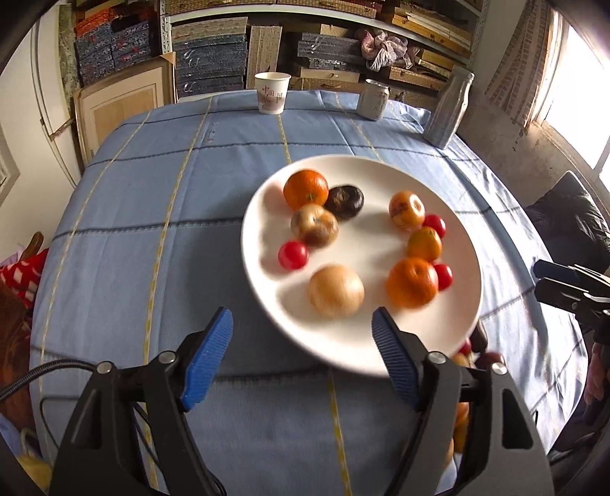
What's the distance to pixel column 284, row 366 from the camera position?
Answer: Roughly 17.3cm
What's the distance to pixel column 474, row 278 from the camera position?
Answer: Roughly 20.4cm
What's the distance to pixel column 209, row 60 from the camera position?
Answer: Roughly 85.6cm
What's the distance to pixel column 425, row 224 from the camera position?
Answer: Roughly 24.3cm
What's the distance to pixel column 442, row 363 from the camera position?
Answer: Roughly 6.5cm
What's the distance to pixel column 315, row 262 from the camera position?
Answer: Roughly 22.3cm
